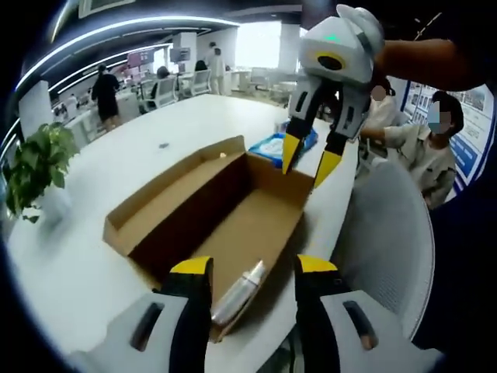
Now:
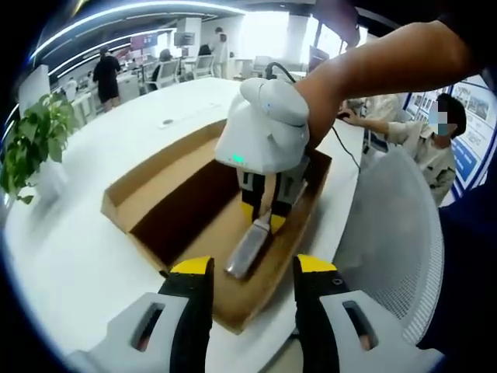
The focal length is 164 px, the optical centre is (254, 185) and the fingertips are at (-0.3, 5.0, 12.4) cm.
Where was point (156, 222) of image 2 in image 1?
[154, 243]
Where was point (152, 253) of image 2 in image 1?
[149, 275]
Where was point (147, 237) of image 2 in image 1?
[145, 259]
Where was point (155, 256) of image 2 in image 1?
[152, 277]
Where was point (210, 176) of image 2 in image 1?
[206, 195]
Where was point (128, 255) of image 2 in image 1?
[126, 277]
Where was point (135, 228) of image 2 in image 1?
[133, 252]
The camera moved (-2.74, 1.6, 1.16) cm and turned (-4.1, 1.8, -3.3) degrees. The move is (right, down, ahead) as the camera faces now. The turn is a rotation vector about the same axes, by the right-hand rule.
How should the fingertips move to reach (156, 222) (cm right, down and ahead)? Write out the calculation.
Same point in image 1: (154, 243)
Lens distortion: too large to triangulate
Depth ≈ 17.6 cm
Right of the camera ≈ -12.3 cm
Down from the camera ≈ 4.7 cm
Offset = (right, down, depth) - fingertips = (-12.3, 4.7, 17.6) - (-0.3, 5.0, 12.4) = (-12.0, -0.3, 5.2) cm
Would closing now pinch that exact spot? no
